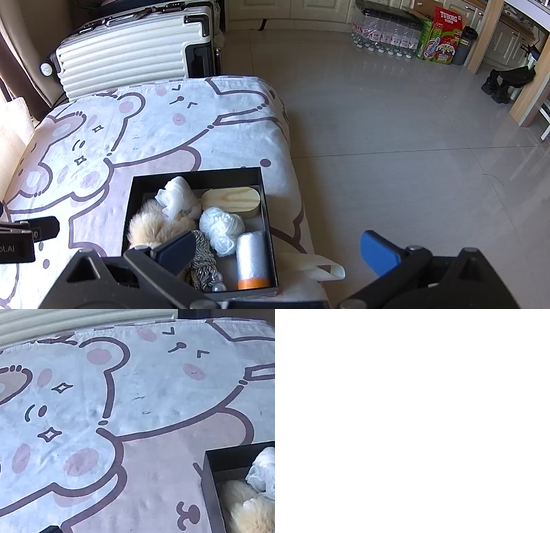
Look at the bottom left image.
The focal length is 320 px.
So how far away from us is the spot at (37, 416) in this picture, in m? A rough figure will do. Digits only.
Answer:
0.49
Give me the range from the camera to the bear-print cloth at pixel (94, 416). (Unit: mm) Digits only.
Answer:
478
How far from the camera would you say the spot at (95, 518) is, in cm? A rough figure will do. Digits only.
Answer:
37
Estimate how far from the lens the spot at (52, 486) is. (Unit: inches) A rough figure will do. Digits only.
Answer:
16
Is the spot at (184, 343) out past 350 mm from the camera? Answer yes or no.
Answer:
yes
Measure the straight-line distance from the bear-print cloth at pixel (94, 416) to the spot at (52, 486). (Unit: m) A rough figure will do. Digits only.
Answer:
0.13
